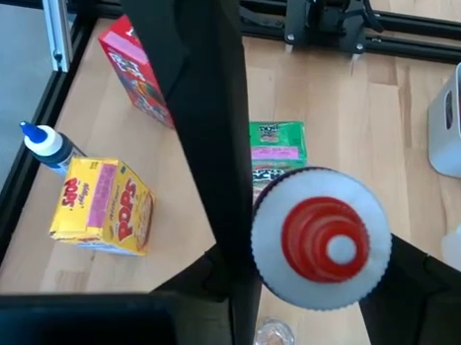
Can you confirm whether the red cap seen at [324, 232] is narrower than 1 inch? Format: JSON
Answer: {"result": true}
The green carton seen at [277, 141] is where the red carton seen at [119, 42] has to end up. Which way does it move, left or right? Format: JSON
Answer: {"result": "right"}
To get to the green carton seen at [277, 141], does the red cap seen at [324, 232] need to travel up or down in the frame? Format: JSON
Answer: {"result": "up"}
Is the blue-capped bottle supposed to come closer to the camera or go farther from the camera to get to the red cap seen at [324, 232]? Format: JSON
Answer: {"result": "closer"}
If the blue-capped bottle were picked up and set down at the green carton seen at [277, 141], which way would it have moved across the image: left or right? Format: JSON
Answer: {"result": "right"}
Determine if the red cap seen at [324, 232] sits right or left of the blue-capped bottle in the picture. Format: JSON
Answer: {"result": "right"}
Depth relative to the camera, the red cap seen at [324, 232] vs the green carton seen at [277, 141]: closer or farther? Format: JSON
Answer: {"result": "closer"}
